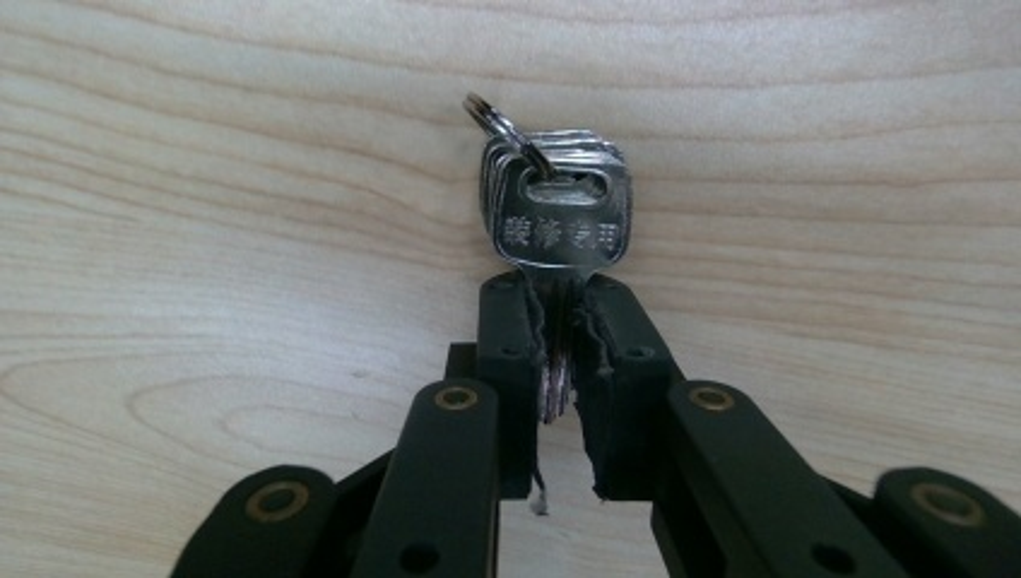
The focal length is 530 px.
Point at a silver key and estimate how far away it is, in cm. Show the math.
Position in the image: (555, 210)
Opposite edges: (508, 260), (627, 242)
Apparent span = sqrt((627 - 508)^2 + (260 - 242)^2) = 120 px
Real span: about 1.9 cm
Depth = focal length * real span / apparent span = 530 * 1.9 / 120 = 8.4 cm
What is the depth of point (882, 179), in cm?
9.6
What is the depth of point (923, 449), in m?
0.114
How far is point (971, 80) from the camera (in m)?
0.091
